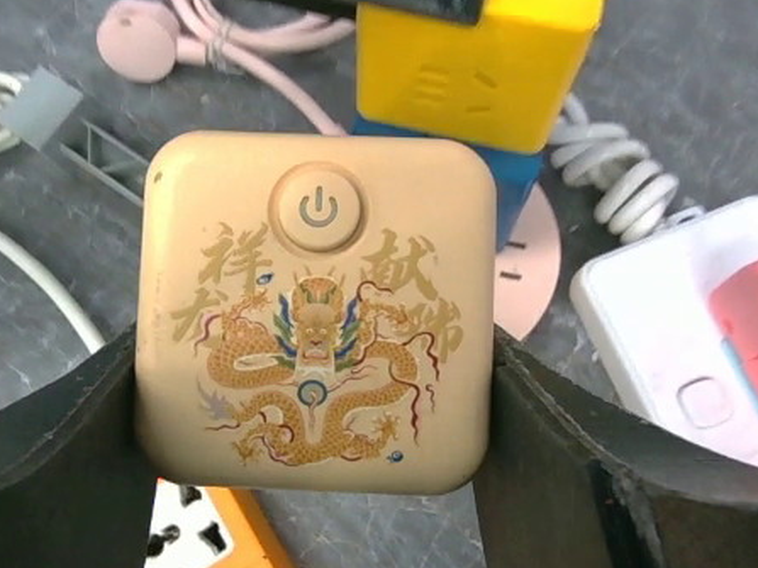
> Quick one: the blue cube socket at (514, 168) or the beige dragon adapter at (314, 287), which is farther out from the camera?
(A) the blue cube socket (B) the beige dragon adapter
A
> Could you tell me whether the beige dragon adapter at (314, 287) would fit into a gap 0.03 metres wide?
(A) No (B) Yes
A
> Tell me how far it is between the beige dragon adapter at (314, 287) and the blue cube socket at (514, 168).
(A) 0.070 metres (B) 0.216 metres (C) 0.380 metres (D) 0.123 metres
D
